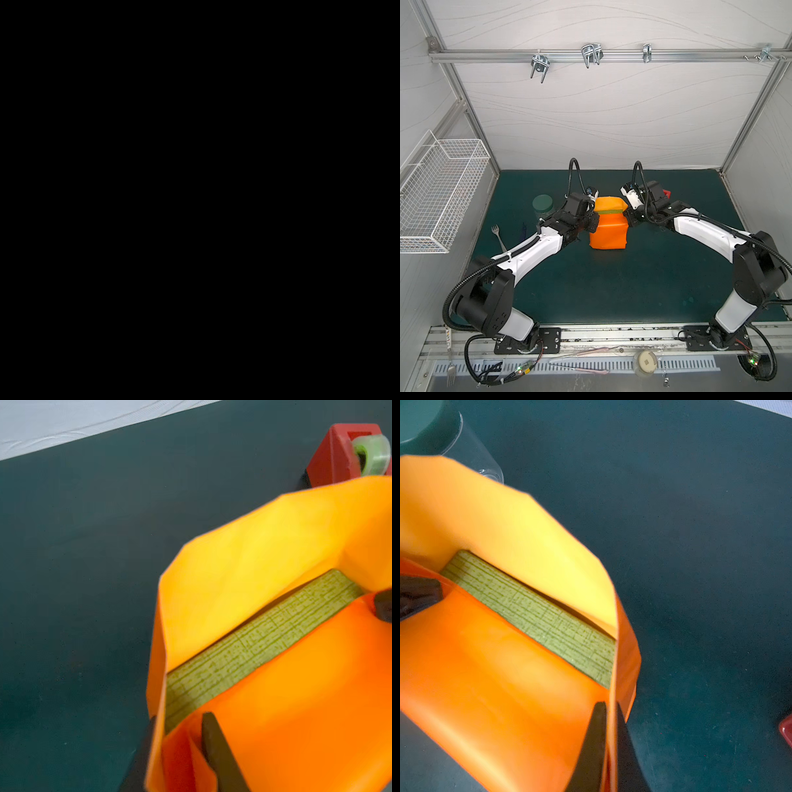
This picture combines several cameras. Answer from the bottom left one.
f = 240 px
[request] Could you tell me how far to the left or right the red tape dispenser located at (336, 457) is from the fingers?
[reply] 18.6 centimeters to the right.
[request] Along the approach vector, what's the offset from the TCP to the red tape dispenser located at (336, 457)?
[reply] 26.6 centimeters.
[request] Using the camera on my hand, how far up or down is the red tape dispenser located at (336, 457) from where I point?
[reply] 9.8 centimeters up.
